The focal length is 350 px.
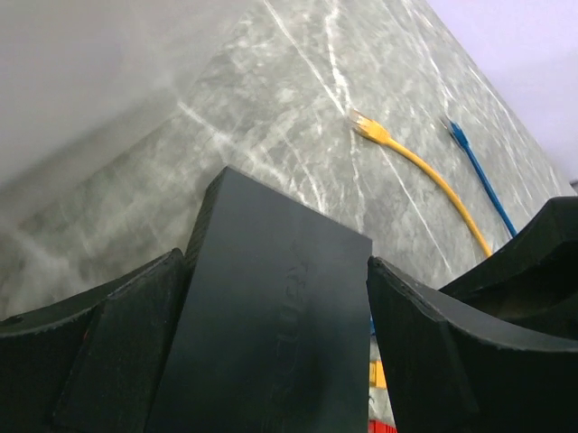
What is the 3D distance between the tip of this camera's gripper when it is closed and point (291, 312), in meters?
0.029

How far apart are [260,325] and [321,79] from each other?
22.1cm

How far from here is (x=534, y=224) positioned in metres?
0.140

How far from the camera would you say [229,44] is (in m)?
0.248

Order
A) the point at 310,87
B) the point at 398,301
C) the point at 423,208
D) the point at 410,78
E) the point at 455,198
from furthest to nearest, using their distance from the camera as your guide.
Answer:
the point at 410,78 > the point at 455,198 > the point at 423,208 > the point at 310,87 > the point at 398,301

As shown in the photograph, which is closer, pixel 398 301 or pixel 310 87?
pixel 398 301

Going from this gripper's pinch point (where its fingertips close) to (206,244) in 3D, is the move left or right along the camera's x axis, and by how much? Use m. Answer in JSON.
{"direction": "left", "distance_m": 0.029}

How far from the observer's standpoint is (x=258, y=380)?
140 mm

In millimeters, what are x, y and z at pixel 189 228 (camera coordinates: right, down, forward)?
(-49, 5, 177)

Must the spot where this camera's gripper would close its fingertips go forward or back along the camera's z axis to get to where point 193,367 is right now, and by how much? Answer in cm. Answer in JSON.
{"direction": "back", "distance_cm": 2.2}

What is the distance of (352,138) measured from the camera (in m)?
0.288

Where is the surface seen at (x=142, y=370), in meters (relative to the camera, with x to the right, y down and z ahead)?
(-0.045, 0.047, 0.108)

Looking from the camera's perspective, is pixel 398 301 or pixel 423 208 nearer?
pixel 398 301

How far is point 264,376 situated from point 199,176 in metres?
0.108

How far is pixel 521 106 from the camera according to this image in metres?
0.598

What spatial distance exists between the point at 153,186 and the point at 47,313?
0.101 meters

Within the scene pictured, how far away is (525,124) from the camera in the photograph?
611mm

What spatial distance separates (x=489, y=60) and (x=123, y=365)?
68.5cm

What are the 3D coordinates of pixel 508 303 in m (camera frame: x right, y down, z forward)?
(0.101, 0.039, 0.160)

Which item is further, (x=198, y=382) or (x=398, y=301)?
(x=198, y=382)

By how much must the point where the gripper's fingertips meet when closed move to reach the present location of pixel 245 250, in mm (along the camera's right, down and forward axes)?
(-13, -3, 10)

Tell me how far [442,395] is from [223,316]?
0.088 m

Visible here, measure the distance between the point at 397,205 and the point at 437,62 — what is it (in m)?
0.293

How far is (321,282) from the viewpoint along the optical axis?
0.178 meters

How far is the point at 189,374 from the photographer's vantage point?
12.5 centimetres

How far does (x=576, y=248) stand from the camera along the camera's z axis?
12.4 centimetres

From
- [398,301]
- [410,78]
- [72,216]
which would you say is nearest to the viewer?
[398,301]
